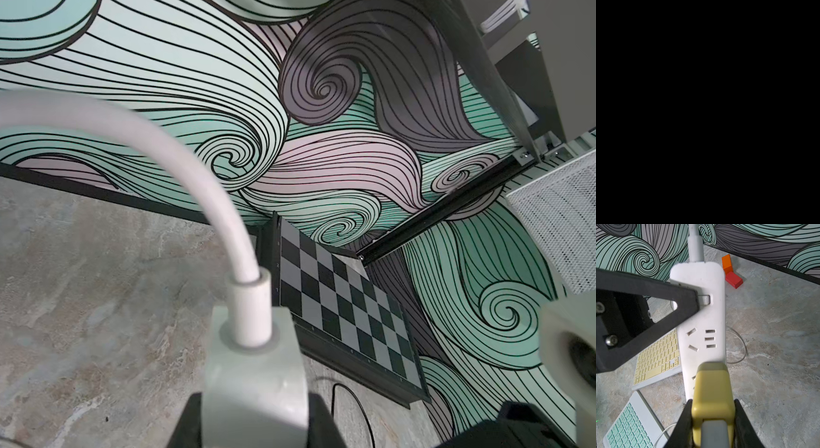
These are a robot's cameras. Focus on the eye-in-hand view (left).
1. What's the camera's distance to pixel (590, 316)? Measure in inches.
5
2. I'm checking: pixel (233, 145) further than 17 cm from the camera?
yes
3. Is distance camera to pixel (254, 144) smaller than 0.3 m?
no
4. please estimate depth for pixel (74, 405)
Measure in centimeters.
23
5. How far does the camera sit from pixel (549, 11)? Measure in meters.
0.19
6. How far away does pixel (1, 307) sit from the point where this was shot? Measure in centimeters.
22
